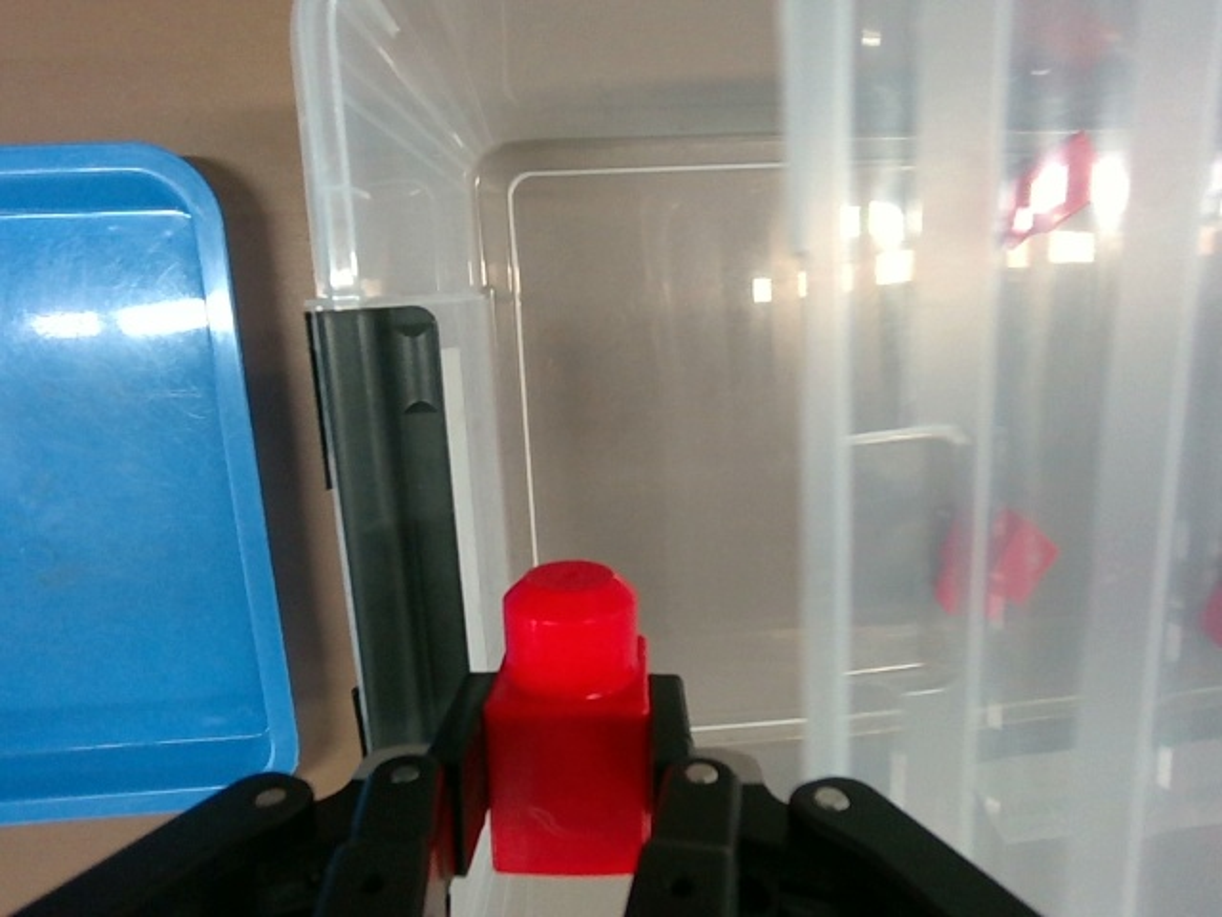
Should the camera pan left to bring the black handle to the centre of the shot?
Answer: Yes.
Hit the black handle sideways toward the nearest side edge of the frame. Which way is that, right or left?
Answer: Left.
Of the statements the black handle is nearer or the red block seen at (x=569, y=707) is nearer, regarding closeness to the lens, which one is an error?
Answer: The black handle is nearer.
